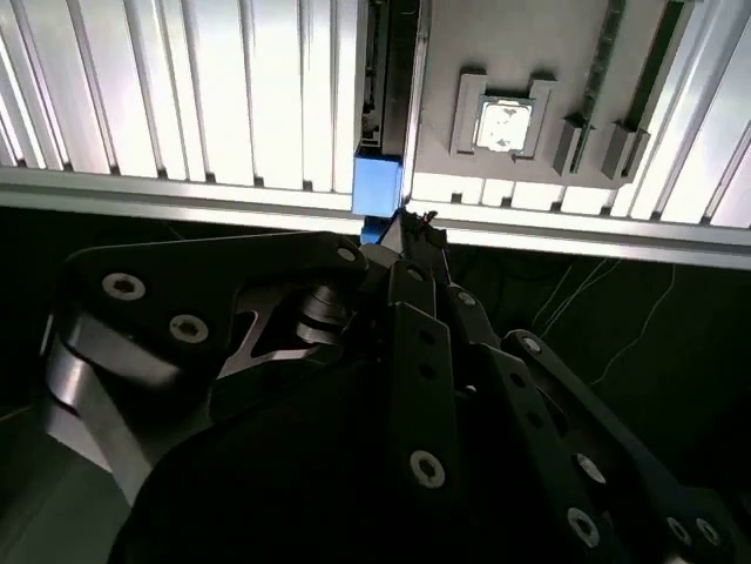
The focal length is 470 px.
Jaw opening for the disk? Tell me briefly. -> Something like 0.020 metres.
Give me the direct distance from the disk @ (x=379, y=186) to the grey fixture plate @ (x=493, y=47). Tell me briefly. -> Roughly 0.167 metres.
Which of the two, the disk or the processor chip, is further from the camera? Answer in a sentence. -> It's the processor chip.
